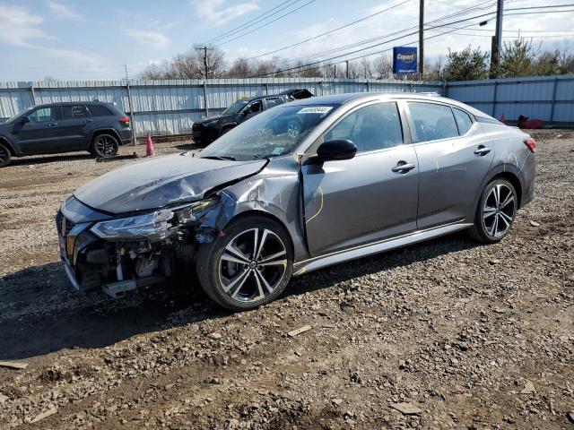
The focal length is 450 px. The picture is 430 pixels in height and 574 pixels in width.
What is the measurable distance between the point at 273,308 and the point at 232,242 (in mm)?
681

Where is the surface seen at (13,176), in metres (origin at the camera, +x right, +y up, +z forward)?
(-7.16, 1.00, 11.83)

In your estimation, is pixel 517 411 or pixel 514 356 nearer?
pixel 517 411

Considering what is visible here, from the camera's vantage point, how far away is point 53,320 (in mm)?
3617

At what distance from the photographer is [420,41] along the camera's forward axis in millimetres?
32656

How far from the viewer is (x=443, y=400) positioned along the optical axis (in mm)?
2512

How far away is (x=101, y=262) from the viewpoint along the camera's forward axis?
314 centimetres

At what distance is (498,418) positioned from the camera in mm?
2361

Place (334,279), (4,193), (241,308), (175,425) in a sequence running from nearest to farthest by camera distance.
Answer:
(175,425)
(241,308)
(334,279)
(4,193)

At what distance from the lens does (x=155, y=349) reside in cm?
312

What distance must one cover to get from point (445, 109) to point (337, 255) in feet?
6.84

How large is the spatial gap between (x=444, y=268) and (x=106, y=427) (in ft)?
10.7

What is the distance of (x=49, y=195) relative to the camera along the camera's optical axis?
8875 millimetres

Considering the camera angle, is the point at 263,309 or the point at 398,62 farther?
the point at 398,62

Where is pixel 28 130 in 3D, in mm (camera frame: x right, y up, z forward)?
(-7763, 2543, 13586)

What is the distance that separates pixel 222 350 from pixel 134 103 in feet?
61.9

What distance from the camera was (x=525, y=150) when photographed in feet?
17.0

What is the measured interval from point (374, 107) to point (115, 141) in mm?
12489

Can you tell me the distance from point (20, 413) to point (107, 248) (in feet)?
3.63

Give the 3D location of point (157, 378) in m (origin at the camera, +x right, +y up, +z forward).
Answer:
(-0.80, -1.01, 2.80)

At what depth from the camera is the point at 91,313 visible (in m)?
3.70

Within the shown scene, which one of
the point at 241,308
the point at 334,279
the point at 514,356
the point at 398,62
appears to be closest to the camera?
the point at 514,356

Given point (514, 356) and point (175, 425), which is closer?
point (175, 425)
